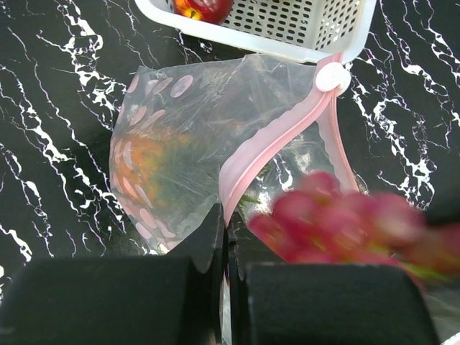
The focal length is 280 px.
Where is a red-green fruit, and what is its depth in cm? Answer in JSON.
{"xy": [211, 11], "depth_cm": 33.9}
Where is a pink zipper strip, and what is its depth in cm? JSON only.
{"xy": [241, 168], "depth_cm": 11.4}
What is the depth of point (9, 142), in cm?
39.1
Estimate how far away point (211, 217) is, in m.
0.121
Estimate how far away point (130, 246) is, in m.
0.405
